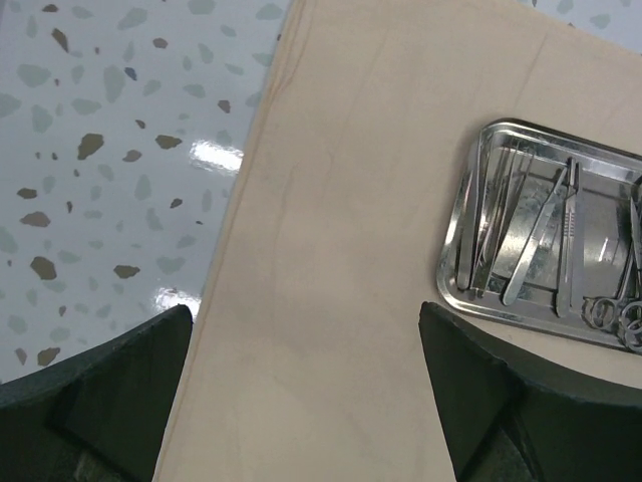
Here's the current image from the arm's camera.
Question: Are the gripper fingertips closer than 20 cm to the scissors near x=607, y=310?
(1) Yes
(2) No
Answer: (2) No

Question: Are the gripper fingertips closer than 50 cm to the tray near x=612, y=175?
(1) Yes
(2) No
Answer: (1) Yes

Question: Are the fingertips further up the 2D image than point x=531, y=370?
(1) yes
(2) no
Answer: (1) yes

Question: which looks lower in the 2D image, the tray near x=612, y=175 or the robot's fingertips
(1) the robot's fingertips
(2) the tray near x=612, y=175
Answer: (1) the robot's fingertips

